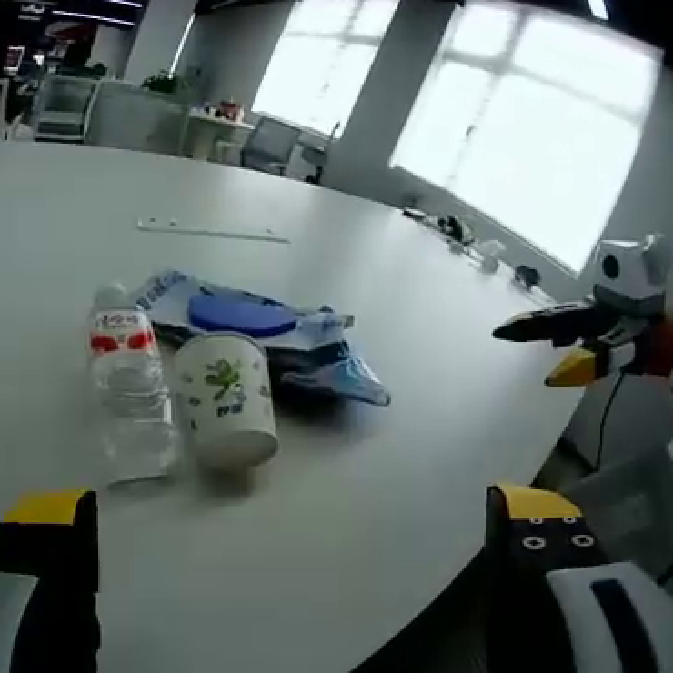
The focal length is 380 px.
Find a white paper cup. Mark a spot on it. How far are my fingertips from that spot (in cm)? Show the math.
Where the fingertips would meet: at (284, 473), depth ≈ 12.4 cm
White paper cup: at (220, 366), depth ≈ 25.4 cm
Forward = object depth - fingertip depth = 25.4 - 12.4 = 13.0 cm
Right of the fingertips ≈ -4.5 cm
Down from the fingertips ≈ -2.3 cm
Straight-line distance = √(forward² + right² + down²) = √(13.0² + (-4.5)² + (-2.3)²) = 13.9 cm
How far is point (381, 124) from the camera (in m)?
2.895
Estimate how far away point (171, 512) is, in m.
0.211
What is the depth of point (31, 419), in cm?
21.8
